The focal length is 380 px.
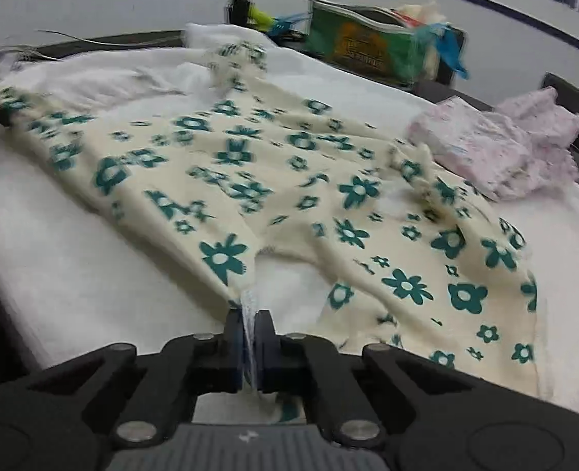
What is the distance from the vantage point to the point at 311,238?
8.15 inches

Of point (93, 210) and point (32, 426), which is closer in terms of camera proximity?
point (32, 426)

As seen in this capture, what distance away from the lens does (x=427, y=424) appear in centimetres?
5.8

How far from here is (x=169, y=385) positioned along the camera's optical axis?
71mm

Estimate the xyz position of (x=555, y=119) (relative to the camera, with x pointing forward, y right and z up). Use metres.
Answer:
(0.429, 0.384, 0.160)

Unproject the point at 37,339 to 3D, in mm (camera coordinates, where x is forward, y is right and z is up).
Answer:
(152, -121, -52)

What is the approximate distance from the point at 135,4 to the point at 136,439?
100.01 inches

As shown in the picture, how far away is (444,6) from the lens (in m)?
2.122

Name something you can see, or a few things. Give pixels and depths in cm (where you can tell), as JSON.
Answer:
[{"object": "folded pink garment", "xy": [502, 147], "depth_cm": 39.6}, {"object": "cream flowered garment", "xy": [251, 167]}]

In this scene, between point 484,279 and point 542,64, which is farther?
point 542,64

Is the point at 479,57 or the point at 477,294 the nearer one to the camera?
the point at 477,294

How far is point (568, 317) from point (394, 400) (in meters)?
0.262

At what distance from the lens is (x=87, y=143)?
0.745ft

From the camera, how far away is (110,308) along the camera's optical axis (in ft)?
0.550

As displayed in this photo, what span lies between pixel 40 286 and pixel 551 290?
1.204 ft

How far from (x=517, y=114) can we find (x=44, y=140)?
0.569 metres

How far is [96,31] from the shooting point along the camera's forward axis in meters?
1.806

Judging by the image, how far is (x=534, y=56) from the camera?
191.2 centimetres
